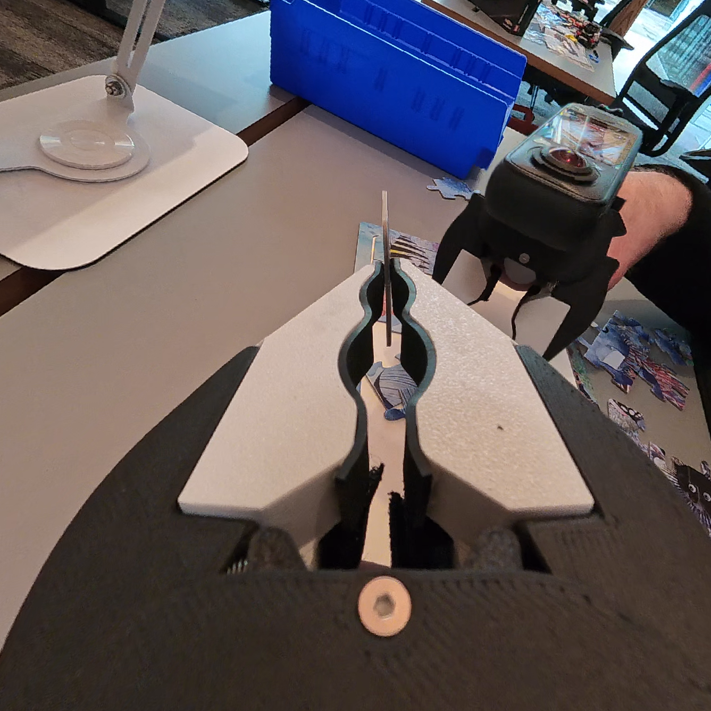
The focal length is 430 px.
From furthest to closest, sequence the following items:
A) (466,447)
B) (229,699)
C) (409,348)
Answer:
(409,348), (466,447), (229,699)

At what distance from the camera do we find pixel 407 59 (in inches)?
16.05

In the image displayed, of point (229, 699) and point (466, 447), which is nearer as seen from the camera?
point (229, 699)

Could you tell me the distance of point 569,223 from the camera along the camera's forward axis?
0.474 feet

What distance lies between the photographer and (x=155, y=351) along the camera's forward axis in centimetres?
27.1

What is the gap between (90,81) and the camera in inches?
15.39

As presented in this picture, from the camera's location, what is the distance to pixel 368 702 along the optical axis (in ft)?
0.152

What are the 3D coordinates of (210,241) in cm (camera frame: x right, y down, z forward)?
(-10.9, -9.0, 33.1)

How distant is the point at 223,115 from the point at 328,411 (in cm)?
45.4

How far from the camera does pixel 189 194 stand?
0.348m

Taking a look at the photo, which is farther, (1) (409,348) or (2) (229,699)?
(1) (409,348)

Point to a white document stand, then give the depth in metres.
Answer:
(60, 175), 0.316 metres

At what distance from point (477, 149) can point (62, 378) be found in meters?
0.436

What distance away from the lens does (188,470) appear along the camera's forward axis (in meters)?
0.074

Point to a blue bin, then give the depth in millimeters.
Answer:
(397, 64), 415 millimeters

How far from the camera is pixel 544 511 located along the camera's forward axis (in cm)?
6.4

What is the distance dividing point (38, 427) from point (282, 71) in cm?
44.7

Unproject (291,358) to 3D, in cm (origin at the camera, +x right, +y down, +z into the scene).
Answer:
(-1.3, 0.0, 9.3)

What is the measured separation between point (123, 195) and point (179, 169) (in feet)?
0.183
